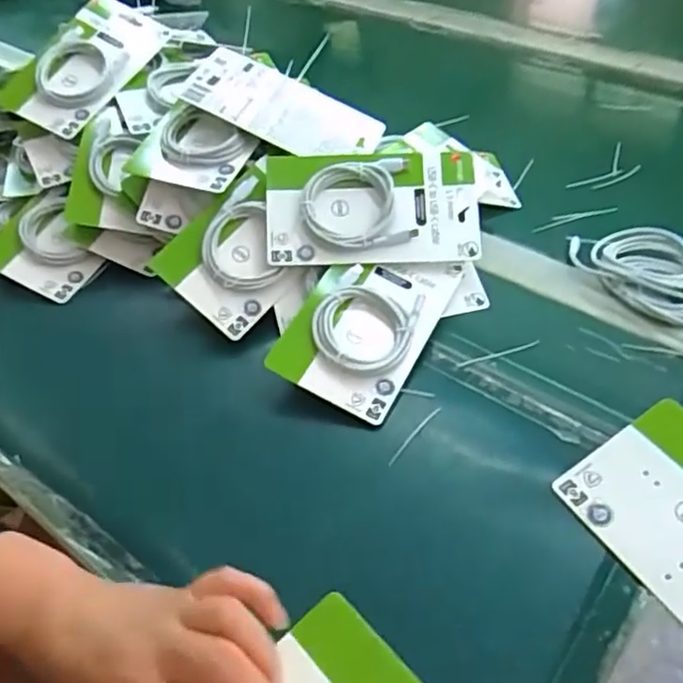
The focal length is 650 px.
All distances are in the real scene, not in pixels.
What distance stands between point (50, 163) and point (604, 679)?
65.2 cm

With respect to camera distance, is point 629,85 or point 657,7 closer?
point 629,85

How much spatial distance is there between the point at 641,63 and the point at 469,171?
1.563ft

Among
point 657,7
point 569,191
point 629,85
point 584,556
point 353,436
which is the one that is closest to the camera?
point 584,556

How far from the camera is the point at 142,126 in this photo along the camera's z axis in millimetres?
654

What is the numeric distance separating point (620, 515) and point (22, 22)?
1411 mm

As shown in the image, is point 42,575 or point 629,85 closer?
point 42,575

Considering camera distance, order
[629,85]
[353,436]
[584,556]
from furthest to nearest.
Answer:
1. [629,85]
2. [353,436]
3. [584,556]

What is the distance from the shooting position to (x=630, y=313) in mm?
558

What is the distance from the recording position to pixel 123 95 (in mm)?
676

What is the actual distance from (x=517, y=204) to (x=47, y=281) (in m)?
0.480

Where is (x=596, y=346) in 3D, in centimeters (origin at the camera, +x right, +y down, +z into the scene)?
(20.6, 0.5, 53.6)

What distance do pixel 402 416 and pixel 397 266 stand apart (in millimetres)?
142

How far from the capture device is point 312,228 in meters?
0.559

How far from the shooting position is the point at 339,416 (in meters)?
0.488

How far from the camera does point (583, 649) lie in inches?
14.55

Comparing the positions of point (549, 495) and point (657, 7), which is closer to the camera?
point (549, 495)

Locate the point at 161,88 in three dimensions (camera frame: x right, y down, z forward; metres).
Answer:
(-0.191, -0.267, 0.689)

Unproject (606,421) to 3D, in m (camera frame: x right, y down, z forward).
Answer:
(0.192, 0.059, 0.480)

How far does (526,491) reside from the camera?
1.467 ft

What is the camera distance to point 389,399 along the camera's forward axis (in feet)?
1.632

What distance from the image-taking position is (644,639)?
1.220 ft

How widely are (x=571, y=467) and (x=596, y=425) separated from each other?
0.045 meters
